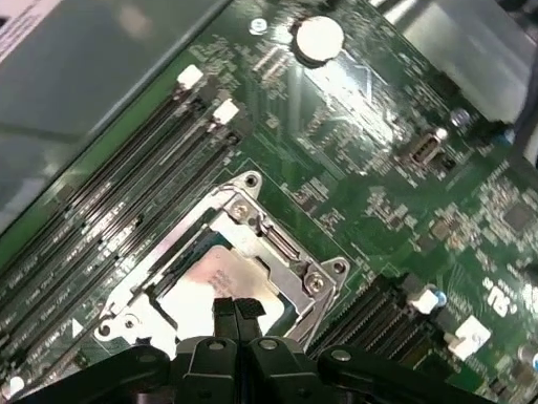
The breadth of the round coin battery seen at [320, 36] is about 2cm.
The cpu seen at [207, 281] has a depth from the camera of 18cm.
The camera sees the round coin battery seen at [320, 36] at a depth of 18cm.
